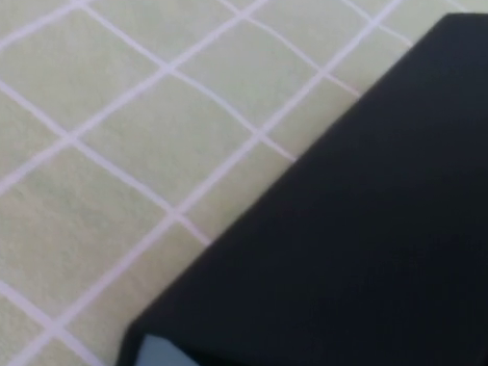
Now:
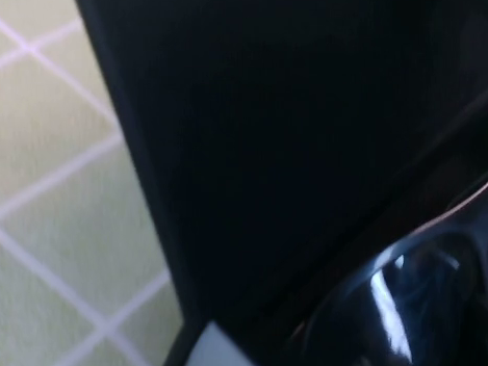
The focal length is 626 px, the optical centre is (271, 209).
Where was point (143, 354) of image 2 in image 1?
[92, 348]
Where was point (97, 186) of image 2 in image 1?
[43, 188]
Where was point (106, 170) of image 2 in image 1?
[52, 171]
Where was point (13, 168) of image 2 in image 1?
out of view
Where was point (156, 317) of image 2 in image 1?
[104, 312]
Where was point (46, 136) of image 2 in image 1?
out of view
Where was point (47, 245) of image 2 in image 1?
out of view
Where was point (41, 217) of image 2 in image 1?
out of view
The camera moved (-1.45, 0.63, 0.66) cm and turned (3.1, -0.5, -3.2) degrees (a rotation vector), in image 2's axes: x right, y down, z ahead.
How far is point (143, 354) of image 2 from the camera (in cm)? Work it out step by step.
Same point in image 1: (92, 348)
Lens distortion: small
Without the rotation = (92, 348) rotated by (-3.1, 0.5, 3.2) degrees = (87, 373)
Disparity in x = 87 - 143 = -56 px
Pixels from centre = 87 - 271 = -184 px
Depth = (focal length * move right - pixels from centre * move ahead) / disparity = (626 * (-1.45) - (-184) * 0.66) / (-56) = (-907.7 - (-121.44)) / (-56) = -786.26 / (-56) = 14.0 cm
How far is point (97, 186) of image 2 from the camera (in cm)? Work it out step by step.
Same point in image 1: (43, 188)
Lens distortion: small
Without the rotation = (43, 188) rotated by (-3.1, 0.5, 3.2) degrees = (50, 209)
Disparity in x = 50 - 97 = -47 px
Pixels from centre = 50 - 271 = -221 px
Depth = (focal length * move right - pixels from centre * move ahead) / disparity = (626 * (-1.45) - (-221) * 0.66) / (-47) = (-907.7 - (-145.86)) / (-47) = -761.84 / (-47) = 16.2 cm
